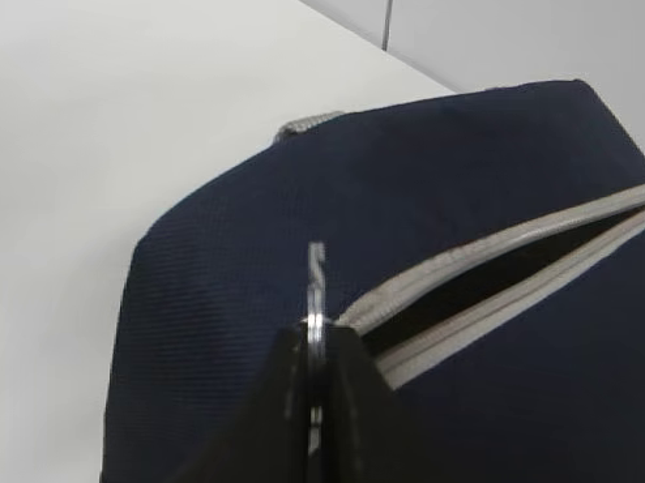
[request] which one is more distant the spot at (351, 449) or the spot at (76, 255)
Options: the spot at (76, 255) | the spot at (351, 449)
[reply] the spot at (76, 255)
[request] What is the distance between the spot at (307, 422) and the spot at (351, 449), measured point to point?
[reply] 0.5 inches
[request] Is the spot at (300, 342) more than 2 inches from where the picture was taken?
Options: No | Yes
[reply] Yes
